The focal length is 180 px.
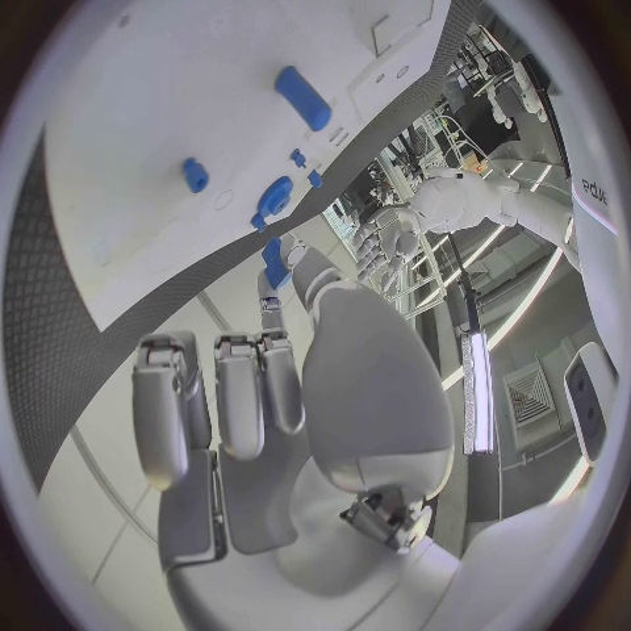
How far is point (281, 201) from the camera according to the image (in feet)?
0.776

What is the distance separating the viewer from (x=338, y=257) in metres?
1.365

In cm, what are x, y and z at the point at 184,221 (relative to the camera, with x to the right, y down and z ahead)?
(-11.4, -6.9, 13.0)

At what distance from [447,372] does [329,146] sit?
2.815 meters

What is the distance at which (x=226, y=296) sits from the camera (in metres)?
1.030

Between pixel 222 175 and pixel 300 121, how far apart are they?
90mm

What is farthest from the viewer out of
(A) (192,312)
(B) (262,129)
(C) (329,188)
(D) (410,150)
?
(A) (192,312)

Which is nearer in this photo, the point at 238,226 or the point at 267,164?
the point at 267,164

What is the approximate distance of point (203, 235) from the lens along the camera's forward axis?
0.177 meters

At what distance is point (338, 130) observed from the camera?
0.634 feet

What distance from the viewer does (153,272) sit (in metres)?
0.137

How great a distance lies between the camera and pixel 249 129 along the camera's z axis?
0.105m

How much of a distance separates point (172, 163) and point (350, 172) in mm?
570

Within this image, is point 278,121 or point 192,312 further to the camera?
point 192,312

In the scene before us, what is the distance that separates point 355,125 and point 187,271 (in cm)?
31.0

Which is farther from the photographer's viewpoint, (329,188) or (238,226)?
(329,188)

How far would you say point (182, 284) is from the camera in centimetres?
22.5

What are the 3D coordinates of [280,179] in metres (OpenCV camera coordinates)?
(-0.039, -0.152, 0.217)

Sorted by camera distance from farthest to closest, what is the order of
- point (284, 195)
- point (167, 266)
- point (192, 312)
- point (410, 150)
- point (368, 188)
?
point (368, 188), point (192, 312), point (410, 150), point (284, 195), point (167, 266)

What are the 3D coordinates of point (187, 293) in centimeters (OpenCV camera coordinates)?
(-21.1, -3.0, 26.3)

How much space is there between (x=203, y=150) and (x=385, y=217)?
0.324m

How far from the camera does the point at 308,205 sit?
47.7 centimetres

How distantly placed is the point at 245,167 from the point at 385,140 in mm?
526
